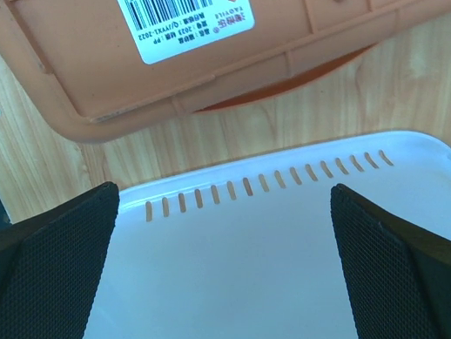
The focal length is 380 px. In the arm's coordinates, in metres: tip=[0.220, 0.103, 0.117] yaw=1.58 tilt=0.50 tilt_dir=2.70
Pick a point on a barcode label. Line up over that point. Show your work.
Barcode label: at (172, 1)
Where the gripper would land: (192, 108)
Error right in the picture ≈ -0.014 m
Error up in the picture ≈ 0.072 m
Picture right, in the arm's axes = (cos(yaw), sin(yaw)) = (cos(1.58), sin(1.58)) = (-0.009, 1.000)
Picture up, in the arm's axes = (-sin(yaw), cos(yaw)) = (-1.000, -0.009)
Move = error right * picture right + error up * picture up = -0.014 * (-0.009, 1.000) + 0.072 * (-1.000, -0.009) = (-0.072, -0.015) m
Goal = tip + move = (0.220, 0.103) + (-0.072, -0.015) = (0.148, 0.088) m
Length of the move = sqrt((-0.072)^2 + (-0.015)^2) = 0.074 m
Lined up to begin with (within 0.02 m)? 0.074 >= 0.02, so no
